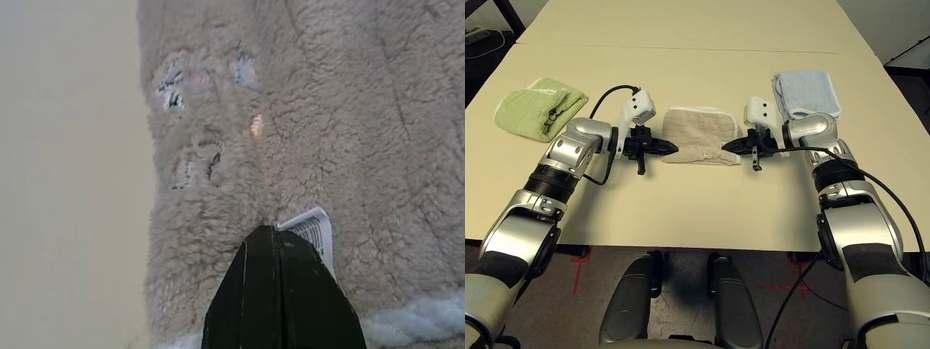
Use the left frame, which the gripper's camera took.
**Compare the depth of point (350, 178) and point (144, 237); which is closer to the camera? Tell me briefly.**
Point (350, 178) sits closer.

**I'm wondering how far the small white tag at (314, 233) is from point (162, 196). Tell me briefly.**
The distance is about 43 millimeters.

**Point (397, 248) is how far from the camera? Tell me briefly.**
I'd say 103 millimeters.

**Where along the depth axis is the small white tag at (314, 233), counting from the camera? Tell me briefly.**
Around 110 millimeters.

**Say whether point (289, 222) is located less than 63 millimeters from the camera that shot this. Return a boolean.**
False

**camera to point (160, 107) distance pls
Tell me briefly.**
About 134 millimeters from the camera.

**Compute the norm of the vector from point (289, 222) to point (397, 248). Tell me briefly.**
About 27 millimeters, straight-line.

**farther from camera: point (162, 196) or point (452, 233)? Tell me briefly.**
Point (162, 196).

